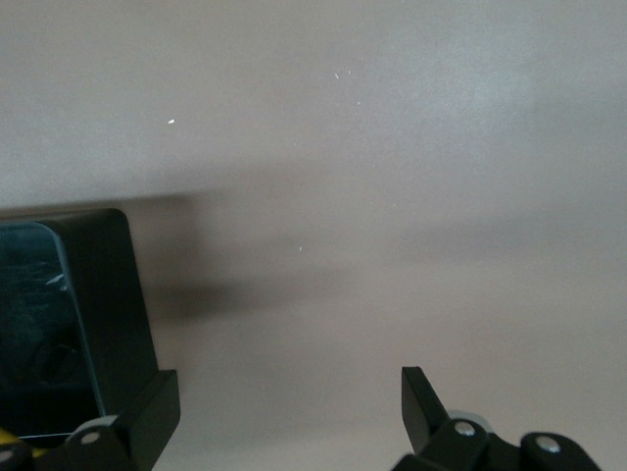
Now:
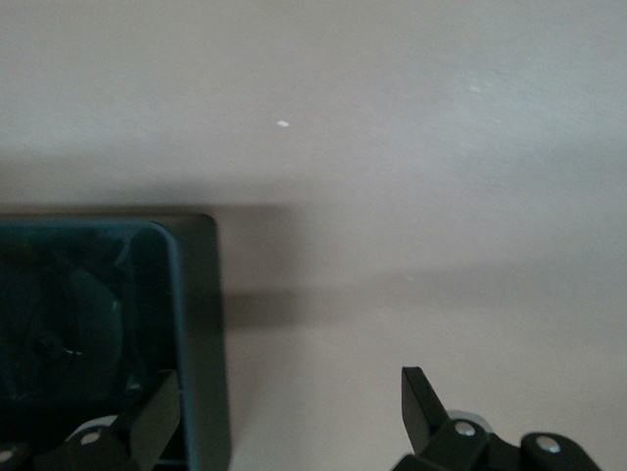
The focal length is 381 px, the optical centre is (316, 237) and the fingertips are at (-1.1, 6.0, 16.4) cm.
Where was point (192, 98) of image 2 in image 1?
[86, 104]
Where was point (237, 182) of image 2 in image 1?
[140, 176]
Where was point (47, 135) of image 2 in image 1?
out of view
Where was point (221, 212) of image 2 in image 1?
[129, 205]
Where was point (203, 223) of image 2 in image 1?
[111, 217]
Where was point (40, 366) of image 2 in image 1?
out of view
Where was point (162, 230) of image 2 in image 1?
[47, 229]
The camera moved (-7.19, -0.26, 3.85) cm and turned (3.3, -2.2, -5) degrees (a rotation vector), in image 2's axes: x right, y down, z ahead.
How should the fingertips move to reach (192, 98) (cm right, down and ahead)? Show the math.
Match in image 1: (86, 104)
Lens distortion: small
Without the rotation = (86, 104) rotated by (-3.3, 2.2, 5) degrees = (121, 113)
Disparity in x = 121 - 192 = -71 px
Pixels from centre = 121 - 316 = -195 px
Depth = (focal length * move right - pixels from centre * move ahead) / disparity = (381 * (-7.19) - (-195) * 3.85) / (-71) = (-2739.39 - (-750.75)) / (-71) = -1988.64 / (-71) = 28.0 cm
Right of the camera = (x - centre x) * depth / focal length = (192 - 316) * 28.0 / 381 = -9.1 cm
Down from the camera = (y - centre y) * depth / focal length = (98 - 237) * 28.0 / 381 = -10.2 cm
Offset = (right, down, depth) - fingertips = (-9.1, -10.2, 28.0) - (-1.1, 6.0, 16.4) = (-8.0, -16.2, 11.6) cm
Between the fingers? no
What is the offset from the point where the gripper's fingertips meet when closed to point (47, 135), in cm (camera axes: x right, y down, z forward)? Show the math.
Match in image 1: out of view, so can't triangulate
Estimated depth: about 28.3 cm
Right of the camera: about -20.2 cm
Down from the camera: about -7.6 cm
Offset = (right, down, depth) - fingertips = (-20.2, -7.6, 28.3) - (-1.1, 6.0, 16.4) = (-19.1, -13.6, 11.9) cm
Between the fingers? no
